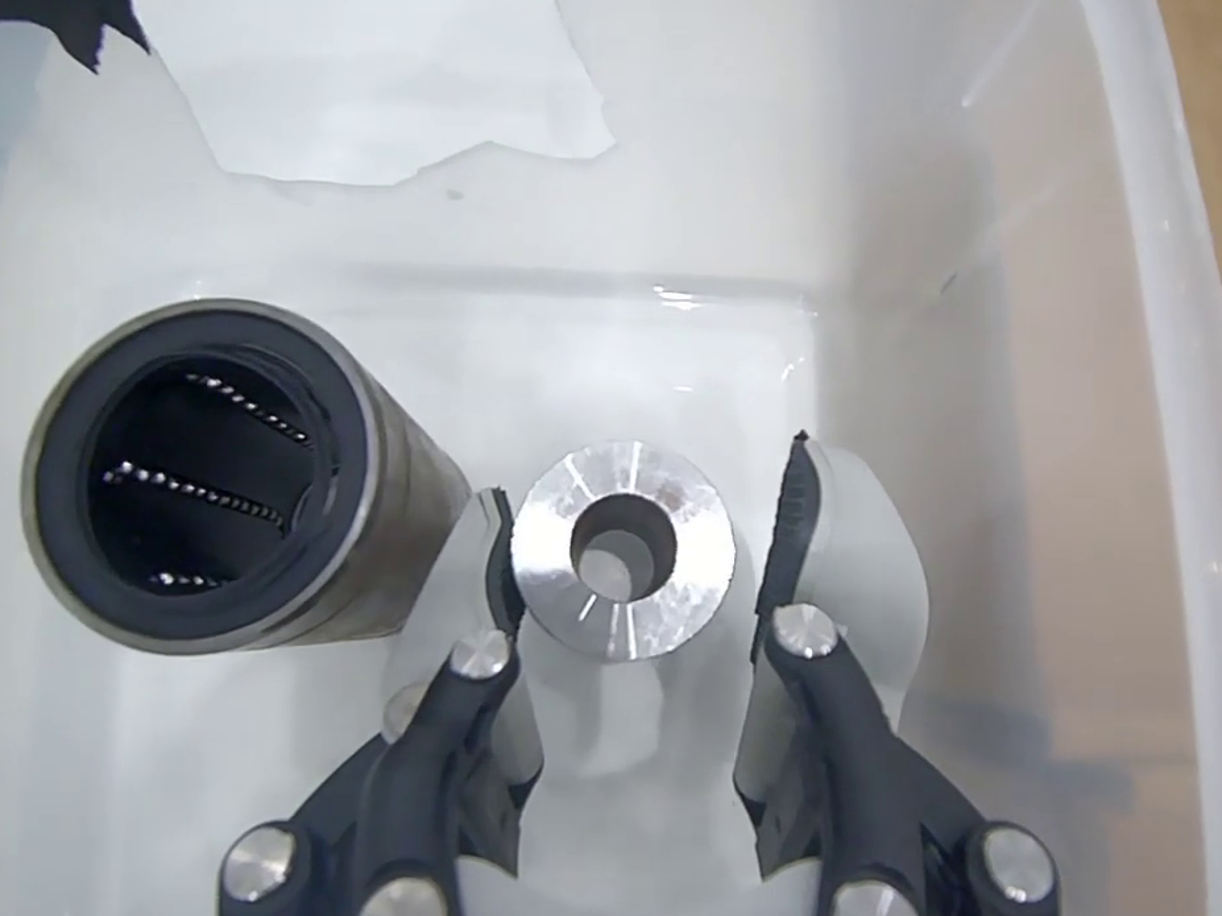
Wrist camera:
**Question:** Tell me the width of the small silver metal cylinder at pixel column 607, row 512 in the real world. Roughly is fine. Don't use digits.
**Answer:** four centimetres

